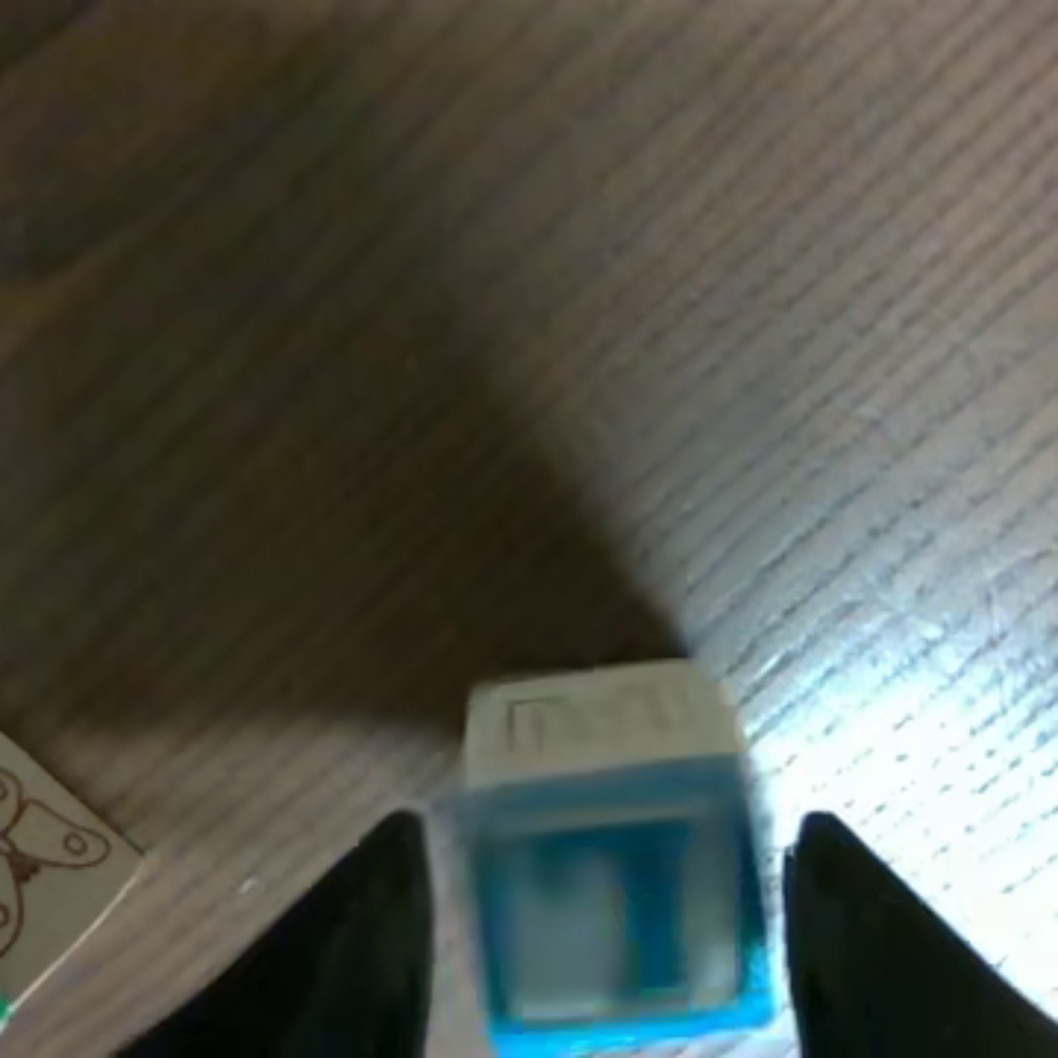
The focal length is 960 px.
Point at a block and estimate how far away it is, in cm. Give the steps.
Pixel: (609, 836)
Edges: (471, 876), (753, 839)
Apparent size = √((753 − 471)² + (876 − 839)²) = 284 px
Actual size ≈ 2.7 cm
Depth = focal length × actual size ÷ apparent size = 960 × 2.7 ÷ 284 = 9.1 cm
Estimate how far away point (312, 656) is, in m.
0.122
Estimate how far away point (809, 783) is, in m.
0.128
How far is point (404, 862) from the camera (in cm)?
8.5
